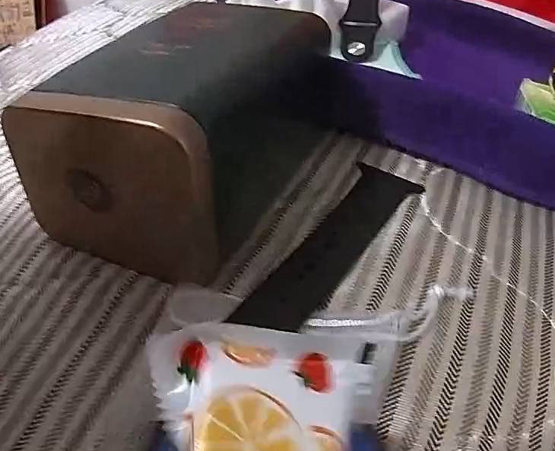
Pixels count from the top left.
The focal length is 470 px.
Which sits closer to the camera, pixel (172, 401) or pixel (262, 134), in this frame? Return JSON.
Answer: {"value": "pixel (172, 401)"}
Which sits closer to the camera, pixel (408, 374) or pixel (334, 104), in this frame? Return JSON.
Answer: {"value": "pixel (408, 374)"}
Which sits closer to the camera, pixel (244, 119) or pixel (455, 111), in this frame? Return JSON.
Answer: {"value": "pixel (244, 119)"}
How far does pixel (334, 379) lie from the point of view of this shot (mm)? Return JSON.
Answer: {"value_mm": 113}
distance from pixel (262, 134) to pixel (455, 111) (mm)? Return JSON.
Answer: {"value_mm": 96}
